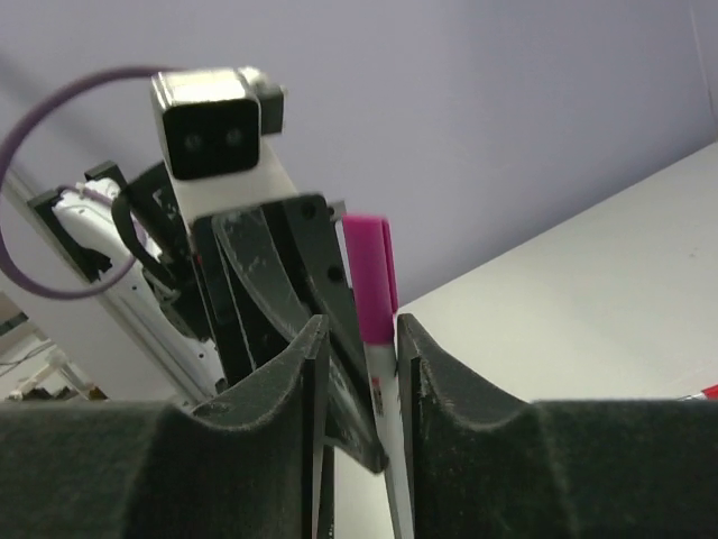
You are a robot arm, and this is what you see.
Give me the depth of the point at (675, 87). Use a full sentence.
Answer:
The depth of the point at (675, 87) is 687 mm.
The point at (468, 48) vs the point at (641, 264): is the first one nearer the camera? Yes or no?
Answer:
no
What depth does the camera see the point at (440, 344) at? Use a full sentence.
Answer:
The camera is separated from the point at (440, 344) by 624 mm.
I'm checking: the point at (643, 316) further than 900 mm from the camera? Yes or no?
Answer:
no
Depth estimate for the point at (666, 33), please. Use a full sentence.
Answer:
The point at (666, 33) lies at roughly 656 mm from the camera.
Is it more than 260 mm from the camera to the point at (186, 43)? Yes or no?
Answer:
yes
